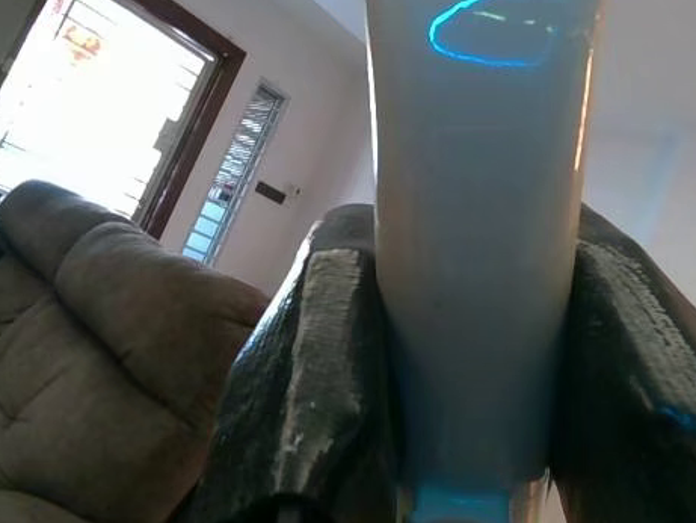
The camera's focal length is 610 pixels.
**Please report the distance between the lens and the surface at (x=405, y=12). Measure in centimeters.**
6.1 cm, roughly.

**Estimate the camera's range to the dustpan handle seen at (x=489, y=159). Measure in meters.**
It's about 0.060 m away.

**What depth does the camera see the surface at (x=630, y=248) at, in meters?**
The depth is 0.067 m.

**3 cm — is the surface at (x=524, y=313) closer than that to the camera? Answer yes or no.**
no

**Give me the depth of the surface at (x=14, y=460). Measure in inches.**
Roughly 36.2 in.

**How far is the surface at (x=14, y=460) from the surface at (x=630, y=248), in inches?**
Roughly 40.9 in.

